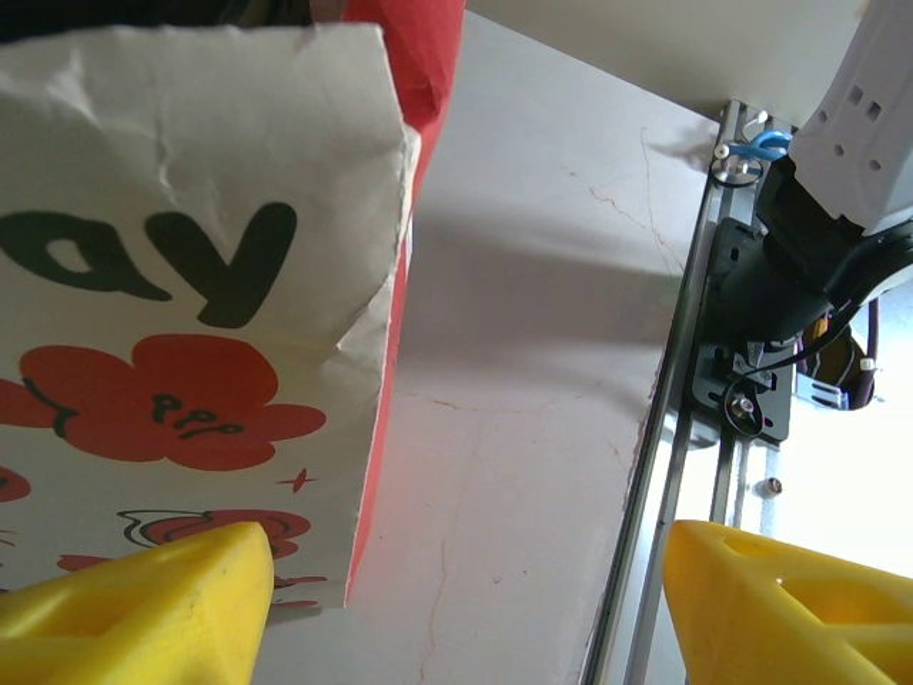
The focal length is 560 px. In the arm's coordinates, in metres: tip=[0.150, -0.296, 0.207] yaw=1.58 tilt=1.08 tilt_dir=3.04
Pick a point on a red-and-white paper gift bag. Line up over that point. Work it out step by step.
Red-and-white paper gift bag: at (207, 186)
Spot straight below the gripper: (374, 668)
Offset right in the picture ≈ -0.041 m
Offset up in the picture ≈ 0.027 m
Picture right, in the arm's axes = (cos(yaw), sin(yaw)) = (cos(1.58), sin(1.58)) = (-0.009, 1.000)
Picture up, in the arm's axes = (-sin(yaw), cos(yaw)) = (-1.000, -0.009)
Move = offset right · picture right + offset up · picture up = -0.041 · (-0.009, 1.000) + 0.027 · (-1.000, -0.009) = (-0.027, -0.041) m
Goal = tip + move = (0.150, -0.296) + (-0.027, -0.041) = (0.123, -0.337) m
Length of the move = √((-0.027)² + (-0.041)²) = 0.049 m
Lined up before moving (within 0.02 m)? 0.049 ≥ 0.02, so no
